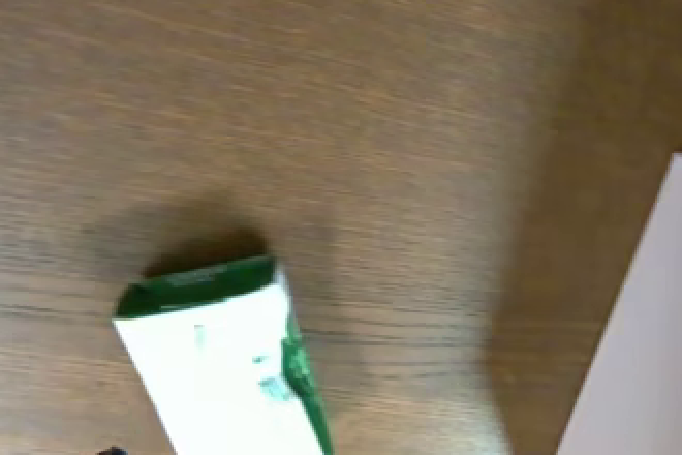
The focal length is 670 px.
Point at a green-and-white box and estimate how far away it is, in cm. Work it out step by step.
Location: (203, 319)
Endpoints: (151, 399), (306, 354)
Span in the image = √((306 − 151)² + (399 − 354)²) = 161 px
Physical span ≈ 5.7 cm
Depth = focal length × physical span / span in the image = 670 × 5.7 / 161 = 23.7 cm
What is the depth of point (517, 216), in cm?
26.3
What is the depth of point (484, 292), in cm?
27.6
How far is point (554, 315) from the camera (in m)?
0.29
